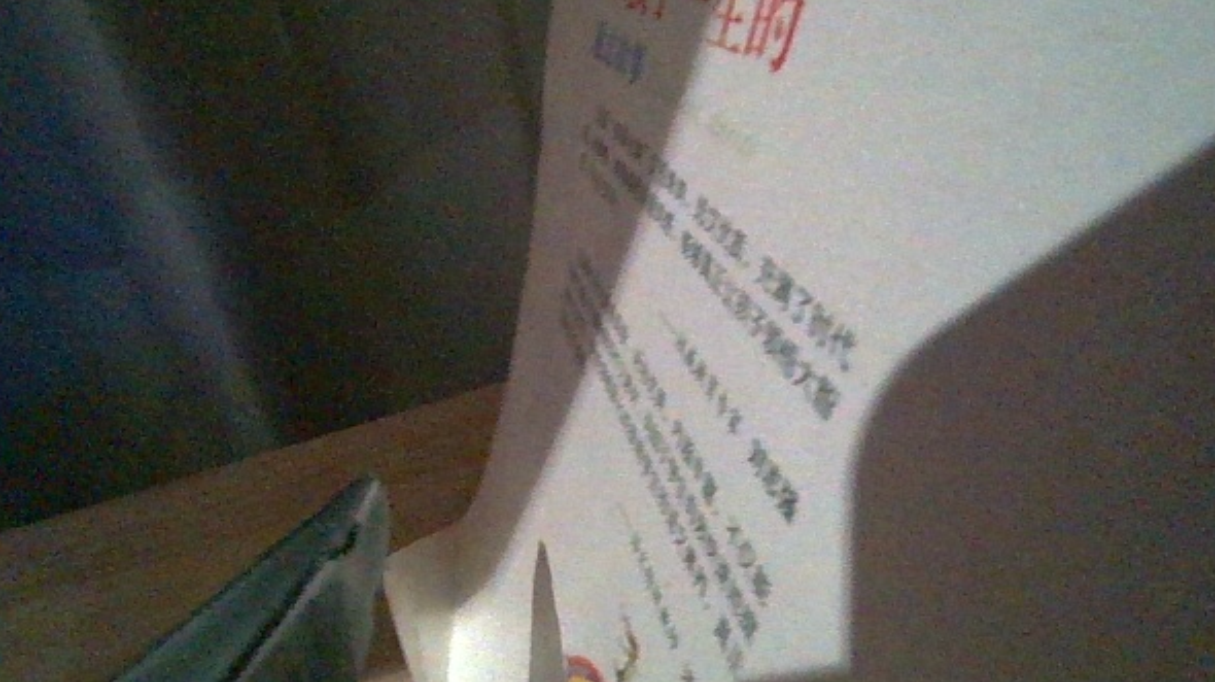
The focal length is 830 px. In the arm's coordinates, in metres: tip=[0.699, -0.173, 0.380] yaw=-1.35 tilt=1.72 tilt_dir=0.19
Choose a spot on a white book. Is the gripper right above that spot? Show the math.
White book: at (843, 244)
Going straight down, the gripper lands at: (666, 510)
Offset right in the image ≈ 0.019 m
Offset up in the image ≈ -0.019 m (as if seen from straight overhead; perspective puts the point's pixel above the landing spot)
Image right, in the arm's axes = (cos(yaw), sin(yaw)) = (cos(-1.35), sin(-1.35)) = (0.219, -0.976)
Image up, in the arm's axes = (-sin(yaw), cos(yaw)) = (0.976, 0.219)
Move = offset right × image right + offset up × image up = 0.019 × (0.219, -0.976) + (-0.019) × (0.976, 0.219) = (-0.014, -0.023) m
Goal = tip + move = (0.699, -0.173) + (-0.014, -0.023) = (0.685, -0.196) m
Length of the move = √((-0.014)² + (-0.023)²) = 0.027 m
Lined up (within 0.02 m)? 0.027 ≥ 0.02, so no
